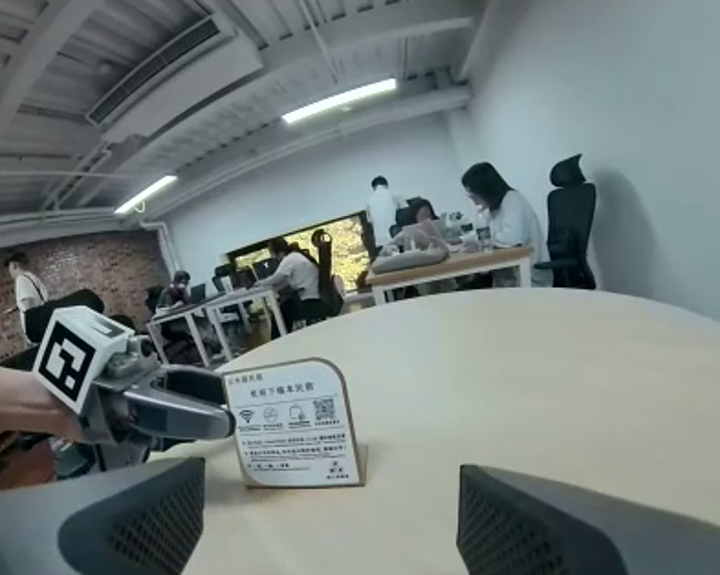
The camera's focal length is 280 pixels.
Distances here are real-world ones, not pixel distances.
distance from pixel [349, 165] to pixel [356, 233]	1.03 m
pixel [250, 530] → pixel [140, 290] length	5.28 m
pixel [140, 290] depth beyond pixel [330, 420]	3.74 m
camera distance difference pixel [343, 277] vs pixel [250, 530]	4.51 m
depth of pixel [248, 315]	4.15 m
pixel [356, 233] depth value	4.45 m
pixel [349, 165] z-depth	4.04 m
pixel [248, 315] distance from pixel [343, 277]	1.69 m
